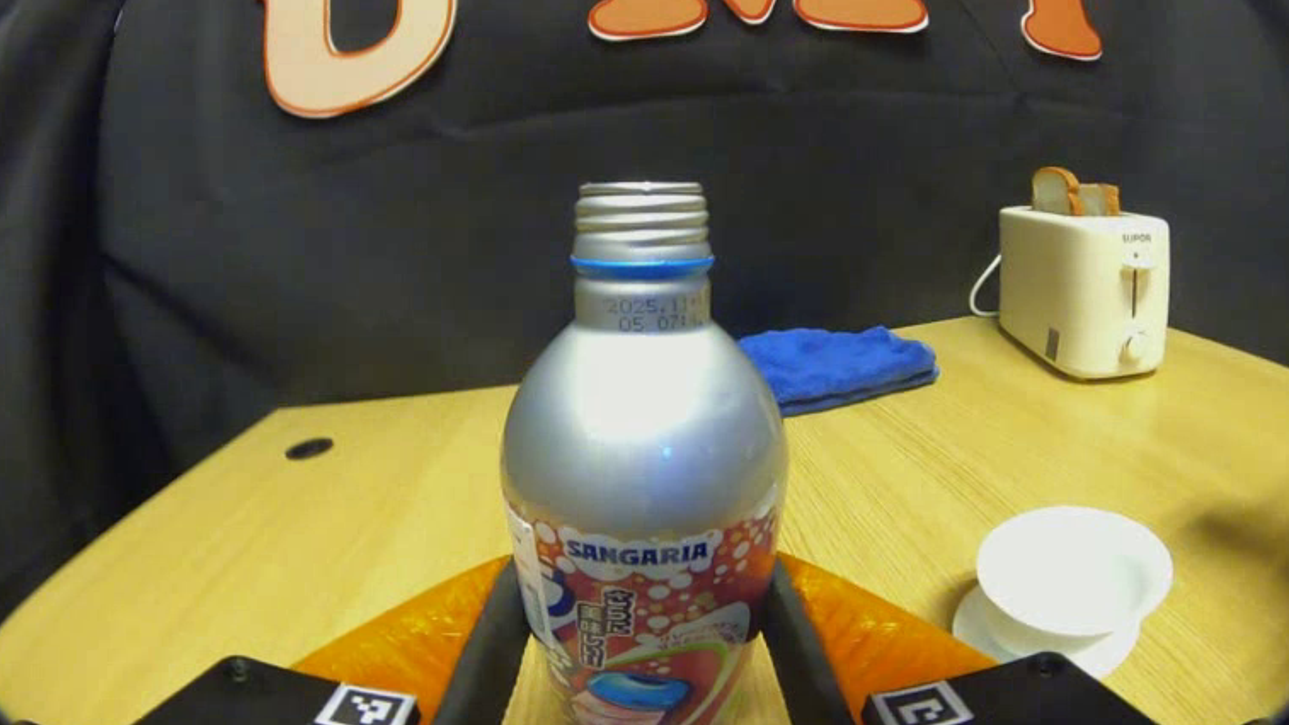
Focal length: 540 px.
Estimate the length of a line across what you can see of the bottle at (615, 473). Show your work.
True span ≈ 5.5 cm
Endpoints: (503, 473), (785, 473)
Span in pixels = 785 - 503 = 282 px
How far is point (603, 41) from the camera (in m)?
0.49
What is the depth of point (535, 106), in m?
0.51
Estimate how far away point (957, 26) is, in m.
0.48
